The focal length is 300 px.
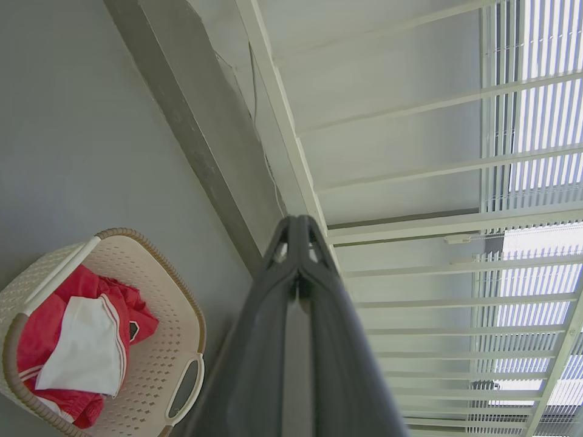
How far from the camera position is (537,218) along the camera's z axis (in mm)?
858

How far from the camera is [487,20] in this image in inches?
28.46

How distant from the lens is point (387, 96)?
930 millimetres

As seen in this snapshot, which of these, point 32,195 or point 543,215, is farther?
point 543,215

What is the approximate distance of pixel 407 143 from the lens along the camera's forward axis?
0.928 meters

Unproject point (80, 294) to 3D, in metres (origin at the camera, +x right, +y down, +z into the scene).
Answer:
(-0.304, 0.110, 0.416)

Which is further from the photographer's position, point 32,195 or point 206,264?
point 206,264

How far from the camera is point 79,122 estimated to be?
1.614ft

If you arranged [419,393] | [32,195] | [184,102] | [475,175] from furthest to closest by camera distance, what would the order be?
[419,393] > [475,175] > [184,102] > [32,195]

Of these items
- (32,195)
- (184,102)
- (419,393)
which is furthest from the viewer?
(419,393)

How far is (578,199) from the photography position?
0.884 m

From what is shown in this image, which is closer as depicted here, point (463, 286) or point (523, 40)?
point (523, 40)

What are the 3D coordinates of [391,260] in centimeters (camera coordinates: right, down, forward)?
(38.0, 15.7, 114.7)

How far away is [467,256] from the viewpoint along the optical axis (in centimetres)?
105.7

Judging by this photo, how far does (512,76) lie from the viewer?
0.760 m

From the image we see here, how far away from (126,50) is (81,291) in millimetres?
509

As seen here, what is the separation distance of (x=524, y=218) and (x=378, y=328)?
73.8cm

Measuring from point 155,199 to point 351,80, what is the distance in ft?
2.243

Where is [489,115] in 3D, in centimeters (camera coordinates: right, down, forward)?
(54.3, -28.4, 80.3)

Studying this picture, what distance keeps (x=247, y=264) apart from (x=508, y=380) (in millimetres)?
1284

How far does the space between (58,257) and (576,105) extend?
114.6 centimetres

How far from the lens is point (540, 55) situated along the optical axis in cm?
71.8

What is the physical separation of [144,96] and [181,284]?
43.6 centimetres
